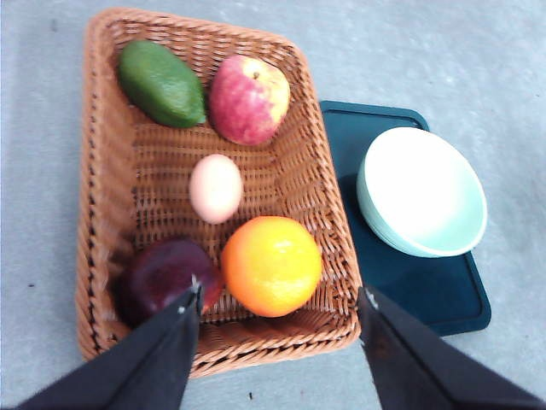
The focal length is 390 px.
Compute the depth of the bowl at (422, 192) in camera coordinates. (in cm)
I'd estimate 43.2 centimeters.
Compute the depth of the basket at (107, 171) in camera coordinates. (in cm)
I'd estimate 27.8 centimeters.
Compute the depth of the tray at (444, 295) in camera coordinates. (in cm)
I'd estimate 40.7 centimeters.
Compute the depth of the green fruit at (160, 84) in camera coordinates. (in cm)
I'd estimate 31.9 centimeters.
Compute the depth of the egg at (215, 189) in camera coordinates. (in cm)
I'd estimate 31.0 centimeters.
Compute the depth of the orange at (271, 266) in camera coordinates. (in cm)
I'd estimate 27.7 centimeters.
